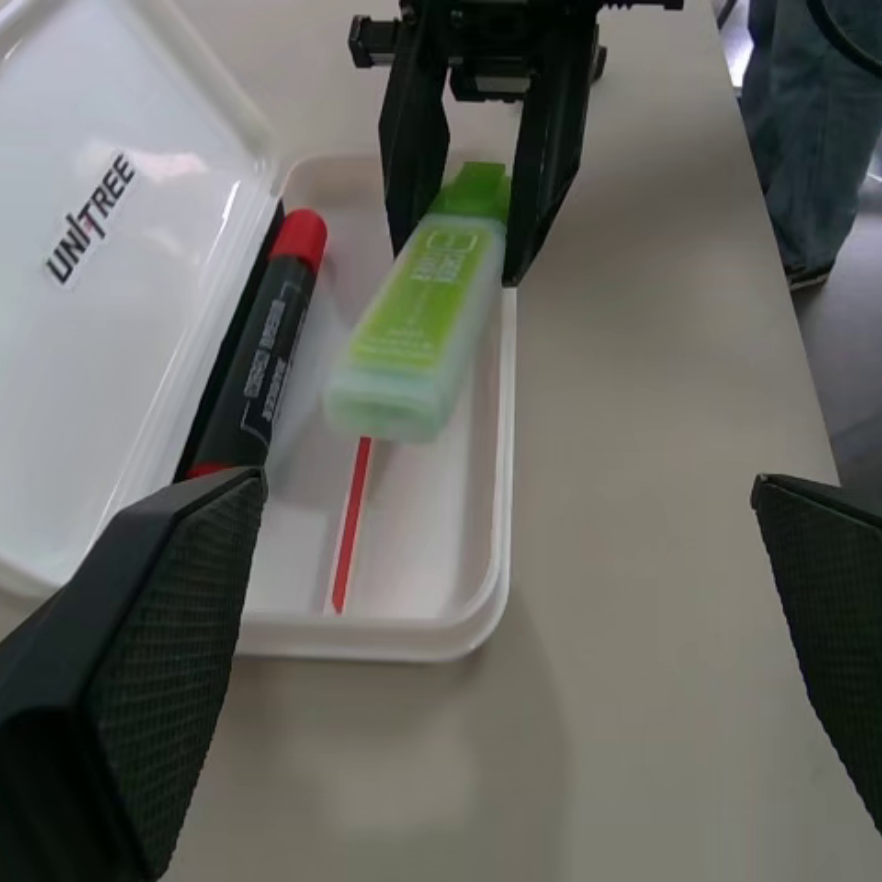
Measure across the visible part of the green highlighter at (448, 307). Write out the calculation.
Physical size ≈ 2.8 cm
Edge pixels: (384, 284), (484, 321)
Size in pixels = √((484 − 384)² + (321 − 284)²) = 107 px
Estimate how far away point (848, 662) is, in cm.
7.9
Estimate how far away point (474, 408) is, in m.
0.209
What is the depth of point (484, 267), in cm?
19.1
